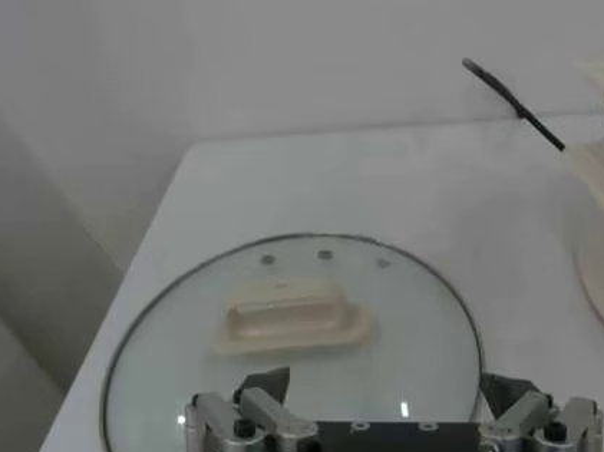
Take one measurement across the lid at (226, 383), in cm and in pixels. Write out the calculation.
Actual size ~ 28.6 cm
Edges: (102, 434), (454, 292)
Size in pixels = sqrt((454 - 102)**2 + (434 - 292)**2) = 380 px
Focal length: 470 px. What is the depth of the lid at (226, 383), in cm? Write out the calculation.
Depth = focal length * actual size / size in pixels = 470 * 28.6 / 380 = 35.4 cm
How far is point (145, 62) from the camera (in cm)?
56.9
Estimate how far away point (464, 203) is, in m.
0.508
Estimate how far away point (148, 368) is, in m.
0.360
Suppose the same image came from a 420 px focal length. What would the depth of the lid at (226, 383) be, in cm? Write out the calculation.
Depth = focal length * actual size / size in pixels = 420 * 28.6 / 380 = 31.6 cm
